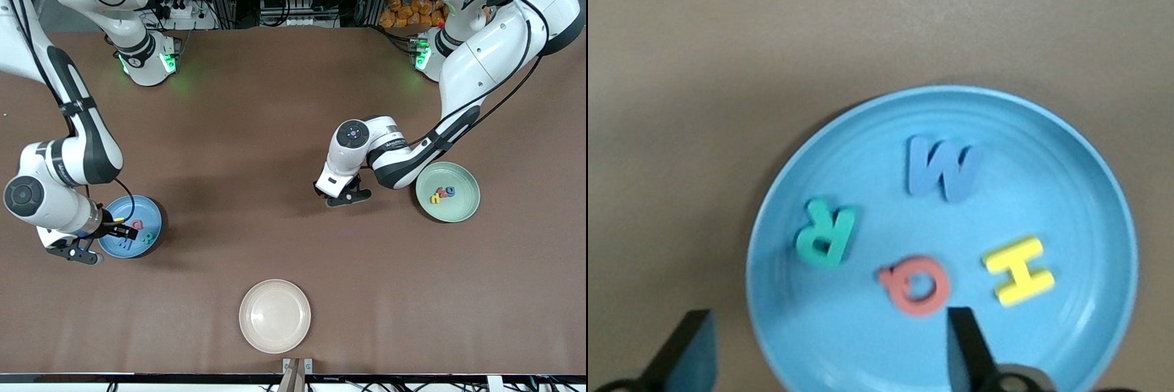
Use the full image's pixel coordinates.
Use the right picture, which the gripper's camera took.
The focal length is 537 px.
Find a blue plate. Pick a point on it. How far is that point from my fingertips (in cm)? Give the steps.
Where the fingertips would meet: at (830, 325), depth ≈ 16.4 cm
Blue plate: at (1050, 199), depth ≈ 28.0 cm
Ahead = object depth - fingertip depth = 28.0 - 16.4 = 11.6 cm
Right of the fingertips ≈ 10.8 cm
Down from the fingertips ≈ -2.4 cm
Total distance = sqrt(ahead^2 + right^2 + down^2) = sqrt(11.6^2 + 10.8^2 + (-2.4)^2) = 16.0 cm
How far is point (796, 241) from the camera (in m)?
0.278
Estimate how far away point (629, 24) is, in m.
0.271
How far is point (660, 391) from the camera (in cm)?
11.6
